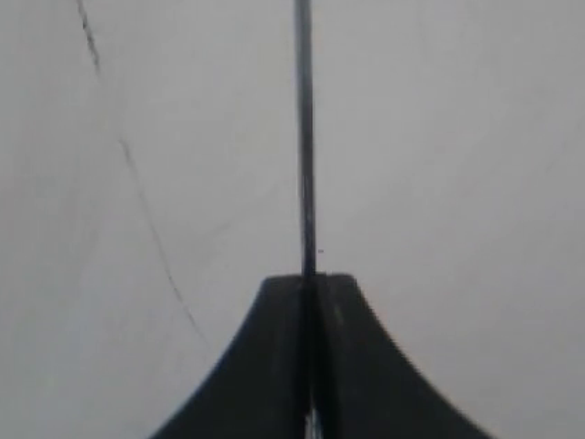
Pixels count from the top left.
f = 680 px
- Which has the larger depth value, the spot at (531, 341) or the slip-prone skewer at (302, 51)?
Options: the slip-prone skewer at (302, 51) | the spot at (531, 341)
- the spot at (531, 341)
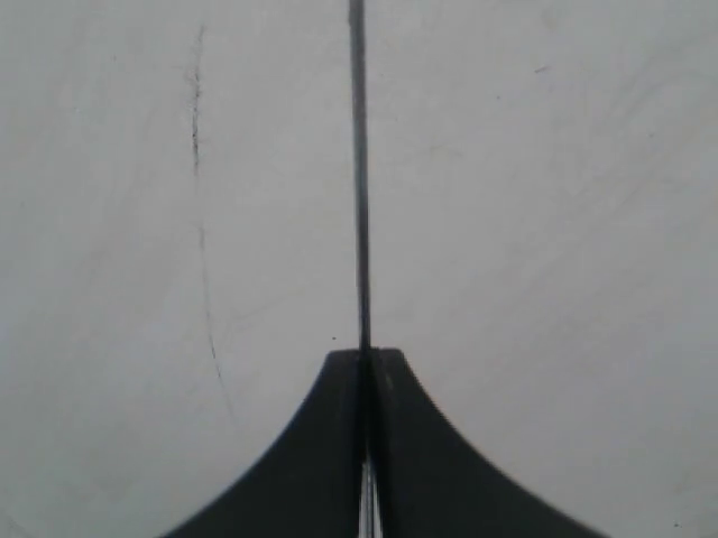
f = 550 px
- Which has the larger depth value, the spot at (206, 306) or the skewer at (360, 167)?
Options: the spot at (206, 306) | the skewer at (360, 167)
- the spot at (206, 306)
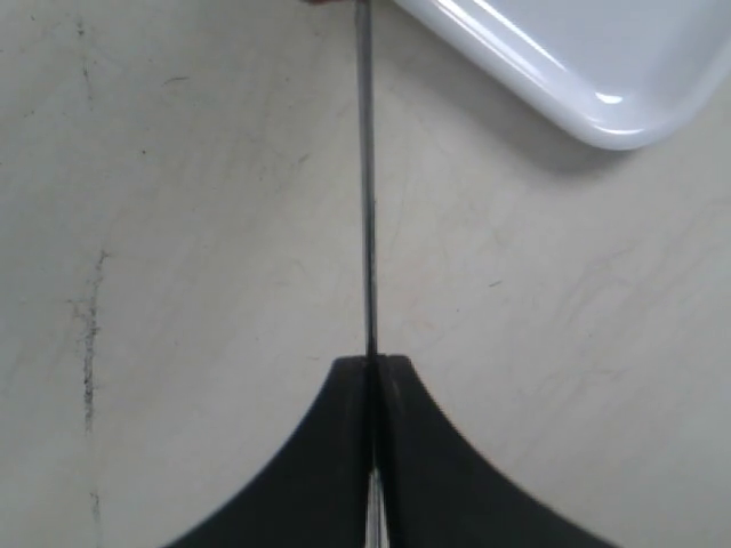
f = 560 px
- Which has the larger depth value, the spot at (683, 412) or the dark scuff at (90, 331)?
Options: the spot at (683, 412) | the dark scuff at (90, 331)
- the spot at (683, 412)
